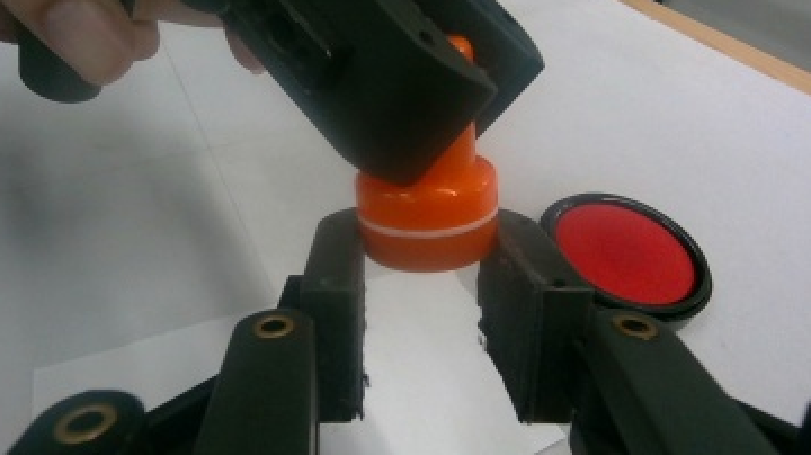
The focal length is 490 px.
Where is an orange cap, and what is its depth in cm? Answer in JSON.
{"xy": [429, 219], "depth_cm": 9.1}
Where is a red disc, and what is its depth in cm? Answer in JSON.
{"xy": [620, 248], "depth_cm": 20.0}
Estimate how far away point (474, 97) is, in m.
0.08
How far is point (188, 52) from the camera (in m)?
0.31
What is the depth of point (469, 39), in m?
0.09
